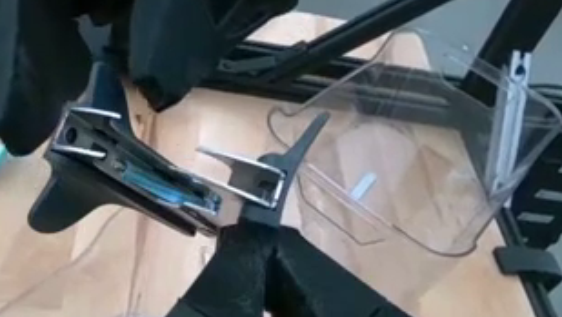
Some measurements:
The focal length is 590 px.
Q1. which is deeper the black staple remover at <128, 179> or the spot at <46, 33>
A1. the spot at <46, 33>

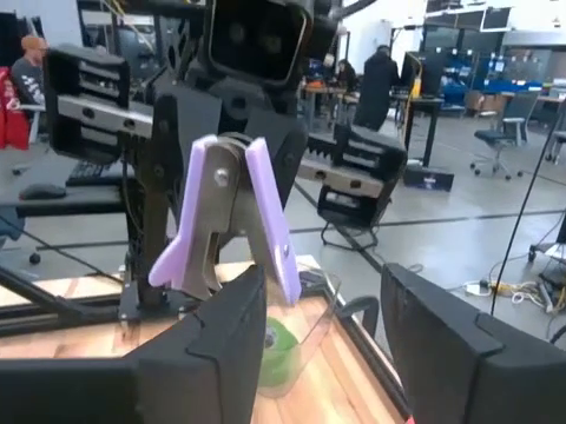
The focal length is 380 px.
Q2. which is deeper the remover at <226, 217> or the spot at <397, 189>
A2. the spot at <397, 189>

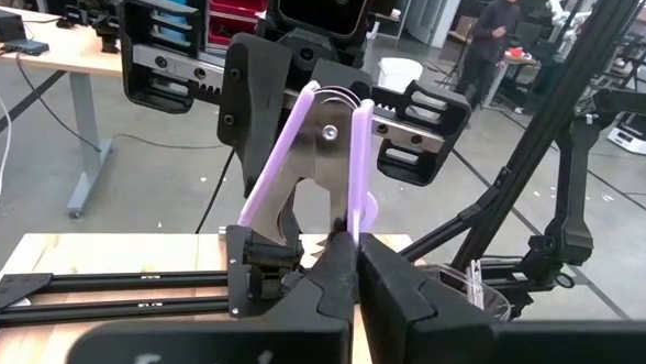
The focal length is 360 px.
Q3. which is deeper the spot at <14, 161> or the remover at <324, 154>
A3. the spot at <14, 161>

